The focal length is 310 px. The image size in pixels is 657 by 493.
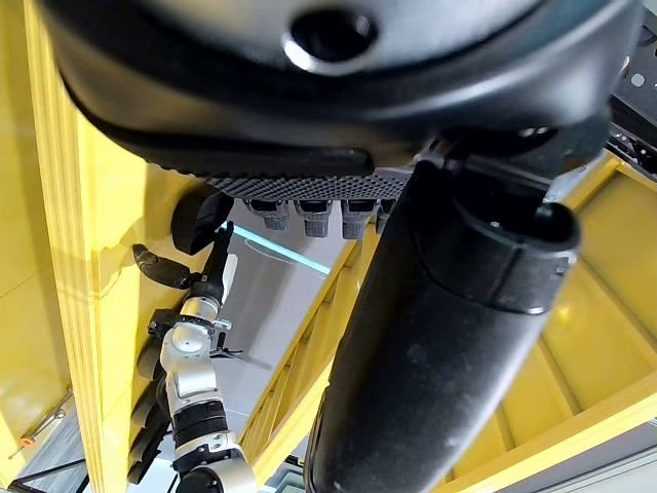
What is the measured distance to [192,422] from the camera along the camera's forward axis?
1.324 feet

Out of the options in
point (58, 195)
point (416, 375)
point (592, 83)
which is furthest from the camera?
point (58, 195)

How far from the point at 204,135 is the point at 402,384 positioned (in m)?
0.066

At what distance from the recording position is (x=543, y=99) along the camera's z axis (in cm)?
4.6

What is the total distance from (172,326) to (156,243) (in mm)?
175

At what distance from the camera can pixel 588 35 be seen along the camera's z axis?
0.121 feet

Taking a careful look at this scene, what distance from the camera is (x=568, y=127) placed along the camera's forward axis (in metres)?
0.049

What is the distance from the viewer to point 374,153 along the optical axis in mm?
63

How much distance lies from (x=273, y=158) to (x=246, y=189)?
32 mm

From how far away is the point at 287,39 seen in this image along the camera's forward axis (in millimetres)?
44

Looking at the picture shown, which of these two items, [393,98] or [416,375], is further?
[416,375]

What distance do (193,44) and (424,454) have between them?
9.5 cm

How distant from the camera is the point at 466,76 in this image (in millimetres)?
46

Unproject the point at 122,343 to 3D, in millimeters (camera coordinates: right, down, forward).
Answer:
(-415, 152, 585)

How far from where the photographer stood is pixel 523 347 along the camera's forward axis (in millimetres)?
65

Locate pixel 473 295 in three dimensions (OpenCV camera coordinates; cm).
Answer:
(2.4, 0.6, 5.9)

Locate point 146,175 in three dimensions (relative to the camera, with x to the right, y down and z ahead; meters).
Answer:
(-0.271, -0.120, 0.427)

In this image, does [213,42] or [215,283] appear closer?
[213,42]

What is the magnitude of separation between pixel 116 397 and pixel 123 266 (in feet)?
1.252

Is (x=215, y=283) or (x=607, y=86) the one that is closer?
(x=607, y=86)

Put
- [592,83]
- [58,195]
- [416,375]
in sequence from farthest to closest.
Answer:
[58,195] → [416,375] → [592,83]

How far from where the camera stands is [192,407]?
0.410 m

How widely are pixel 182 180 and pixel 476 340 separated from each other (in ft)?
1.906
